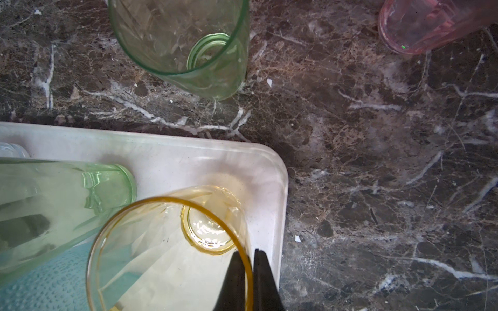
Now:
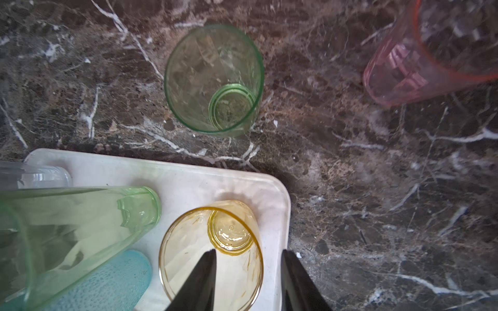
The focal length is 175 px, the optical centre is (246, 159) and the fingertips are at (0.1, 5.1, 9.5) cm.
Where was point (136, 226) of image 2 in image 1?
[102, 208]
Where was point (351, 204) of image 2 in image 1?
[361, 178]
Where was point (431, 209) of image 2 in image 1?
[457, 180]
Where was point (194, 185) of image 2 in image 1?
[174, 160]
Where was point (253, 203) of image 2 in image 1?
[244, 180]
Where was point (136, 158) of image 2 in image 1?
[103, 130]
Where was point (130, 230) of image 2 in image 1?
[96, 212]
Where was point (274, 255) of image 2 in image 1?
[269, 239]
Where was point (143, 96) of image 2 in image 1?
[108, 55]
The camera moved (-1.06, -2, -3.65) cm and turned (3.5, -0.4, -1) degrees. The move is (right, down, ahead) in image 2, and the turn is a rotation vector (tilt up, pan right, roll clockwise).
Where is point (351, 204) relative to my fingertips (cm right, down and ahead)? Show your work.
Same point in image 1: (361, 178)
Lens distortion: small, but non-square pixels can throw off triangulation
Depth by eye ≈ 21.1 cm
Right of the camera ≈ 12.7 cm
Down from the camera ≈ 5.0 cm
Offset = (right, down, depth) - fingertips = (12.7, 5.0, 21.1) - (0.1, 5.1, 9.5) = (12.6, -0.1, 11.6) cm
Would closing now pinch that exact spot? no
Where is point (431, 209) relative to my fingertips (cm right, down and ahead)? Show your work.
Same point in image 1: (457, 180)
Lens distortion: small
Corrected for the turn = (457, 180) rotated by (-3.5, 0.4, 1) degrees = (462, 195)
Parallax in x = 462 - 431 = 31 px
Pixels from centre = 462 - 246 = 216 px
Depth = (focal length * move right - pixels from centre * move ahead) / parallax = (175 * (-1.06) - 216 * (-3.65)) / 31 = (-185.5 - (-788.4)) / 31 = 602.9 / 31 = 19.4 cm
Right of the camera ≈ 20.7 cm
Down from the camera ≈ 5.1 cm
Offset = (right, down, depth) - fingertips = (20.7, 5.1, 19.4) - (0.1, 5.1, 9.5) = (20.6, 0.0, 9.9) cm
Would closing now pinch that exact spot? no
